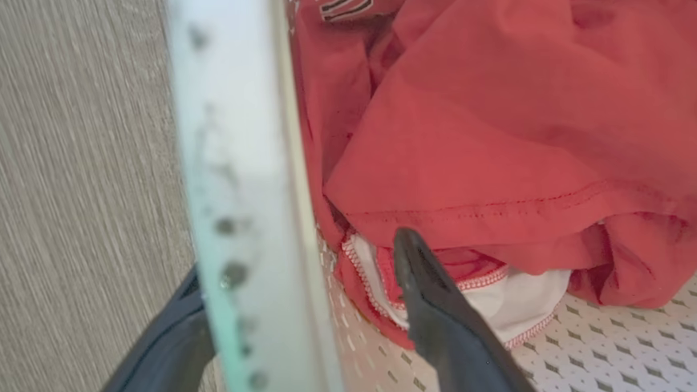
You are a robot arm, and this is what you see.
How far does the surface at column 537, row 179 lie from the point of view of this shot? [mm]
Approx. 144 mm

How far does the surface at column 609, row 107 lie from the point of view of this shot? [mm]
Approx. 123 mm

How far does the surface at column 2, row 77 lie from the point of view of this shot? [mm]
Approx. 172 mm

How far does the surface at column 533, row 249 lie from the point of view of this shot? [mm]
Approx. 156 mm

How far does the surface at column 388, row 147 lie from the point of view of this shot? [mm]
Approx. 142 mm

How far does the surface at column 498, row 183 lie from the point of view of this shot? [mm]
Approx. 144 mm

